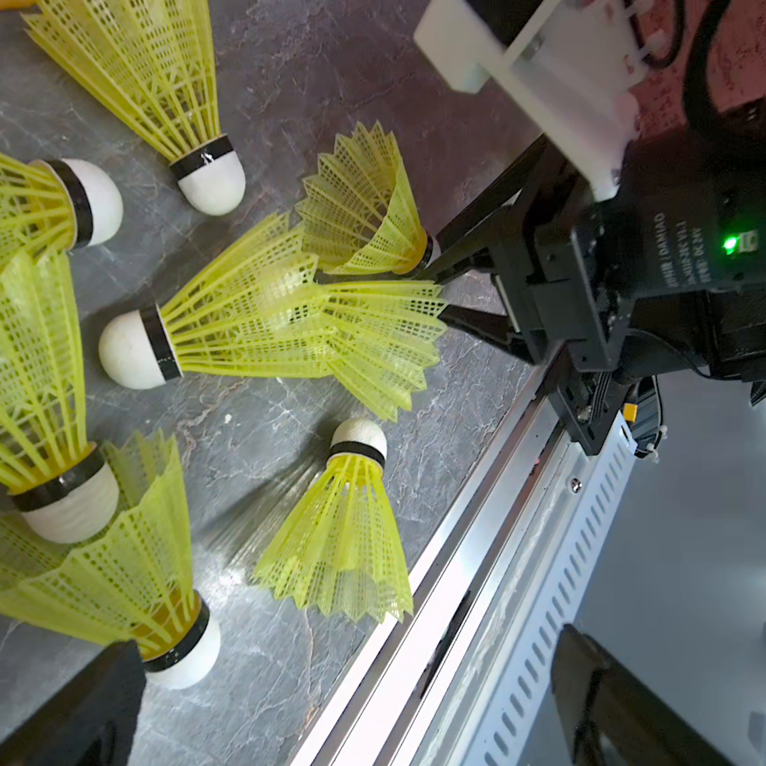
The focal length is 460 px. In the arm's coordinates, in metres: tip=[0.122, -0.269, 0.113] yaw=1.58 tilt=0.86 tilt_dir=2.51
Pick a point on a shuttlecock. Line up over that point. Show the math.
Shuttlecock: at (132, 49)
Going straight down, the gripper lands at: (197, 583)
Gap right in the picture: about -0.044 m
Gap up in the picture: about 0.170 m
Picture right, in the arm's axes = (cos(yaw), sin(yaw)) = (cos(1.58), sin(1.58)) = (-0.009, 1.000)
Picture up, in the arm's axes = (-sin(yaw), cos(yaw)) = (-1.000, -0.009)
Move = gap right * picture right + gap up * picture up = -0.044 * (-0.009, 1.000) + 0.170 * (-1.000, -0.009) = (-0.170, -0.046) m
New position = tip + move = (0.122, -0.269) + (-0.170, -0.046) = (-0.048, -0.315) m
Length of the move = sqrt((-0.170)^2 + (-0.046)^2) = 0.176 m
Lined up before the move (within 0.02 m)? 0.176 >= 0.02, so no
